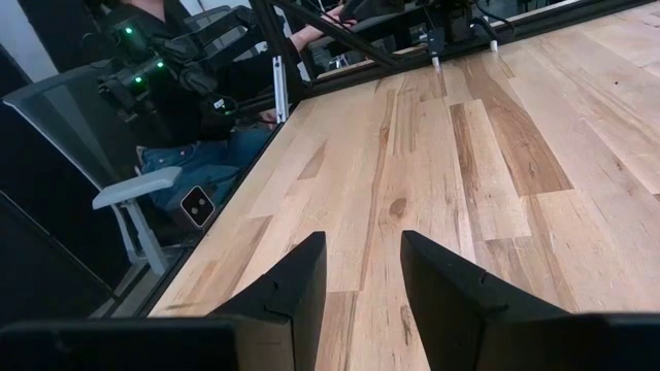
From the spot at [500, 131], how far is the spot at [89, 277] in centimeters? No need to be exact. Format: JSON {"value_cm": 181}
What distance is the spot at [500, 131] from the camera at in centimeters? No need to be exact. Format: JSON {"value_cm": 40}
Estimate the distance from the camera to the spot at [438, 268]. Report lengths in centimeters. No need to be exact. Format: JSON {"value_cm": 8}
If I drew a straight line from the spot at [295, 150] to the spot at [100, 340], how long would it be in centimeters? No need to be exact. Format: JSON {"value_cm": 53}
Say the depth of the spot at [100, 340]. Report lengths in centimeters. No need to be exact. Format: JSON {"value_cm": 3}
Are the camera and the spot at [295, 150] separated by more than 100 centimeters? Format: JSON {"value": false}
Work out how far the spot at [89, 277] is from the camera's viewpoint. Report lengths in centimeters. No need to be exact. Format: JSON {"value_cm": 153}
